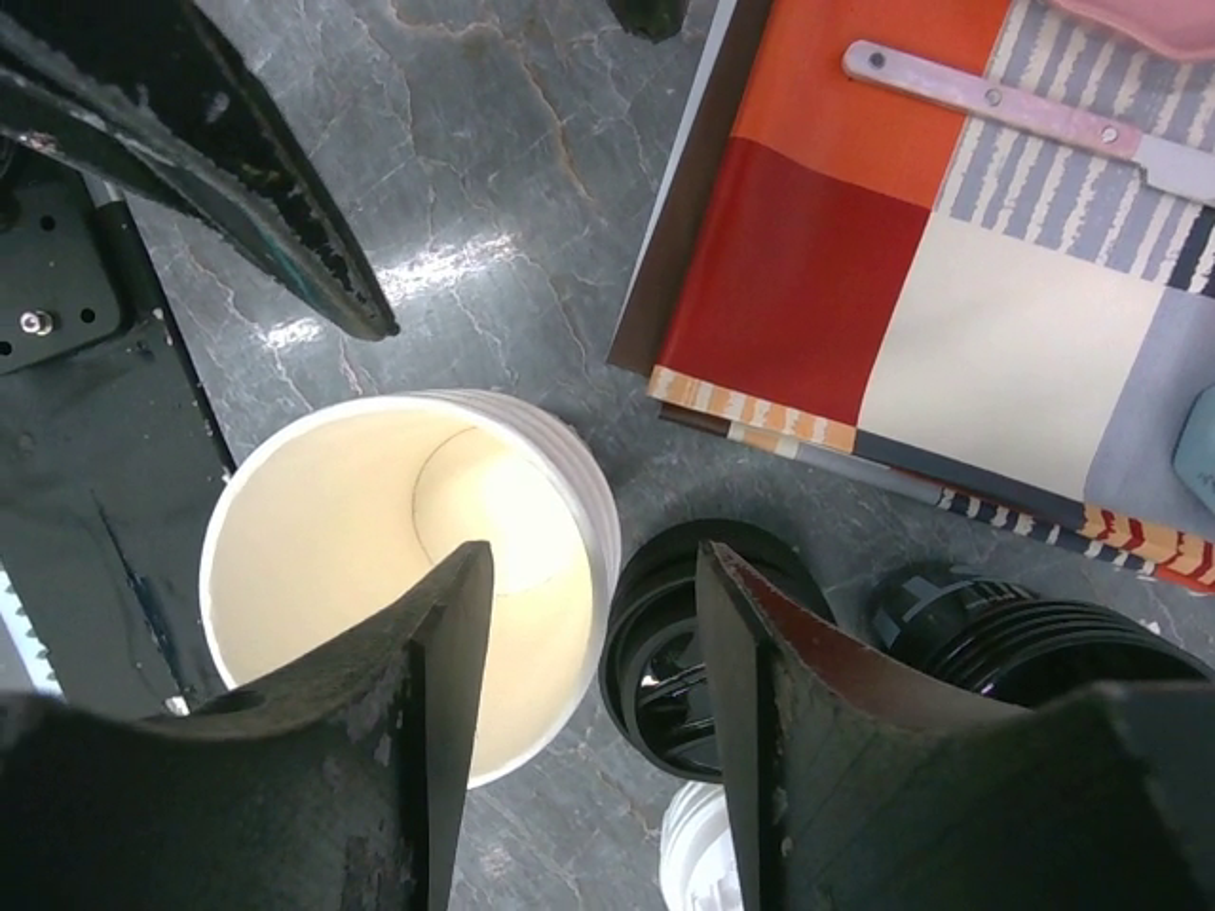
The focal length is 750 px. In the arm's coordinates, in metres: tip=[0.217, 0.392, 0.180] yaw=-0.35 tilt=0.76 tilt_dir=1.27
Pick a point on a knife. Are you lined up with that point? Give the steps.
Knife: at (1174, 169)
Where the gripper would land, going straight down: (595, 558)
Offset right in the picture ≈ 0.215 m
Offset up in the picture ≈ 0.117 m
Picture right, in the arm's axes = (cos(yaw), sin(yaw)) = (cos(-0.35), sin(-0.35)) = (0.939, -0.343)
Picture up, in the arm's axes = (-sin(yaw), cos(yaw)) = (0.343, 0.939)
Move = offset right × picture right + offset up × picture up = 0.215 × (0.939, -0.343) + 0.117 × (0.343, 0.939) = (0.242, 0.036) m
Target = tip + move = (0.217, 0.392) + (0.242, 0.036) = (0.459, 0.428) m
Length of the move = √(0.242² + 0.036²) = 0.245 m
Lined up (within 0.02 m)? 0.245 ≥ 0.02, so no
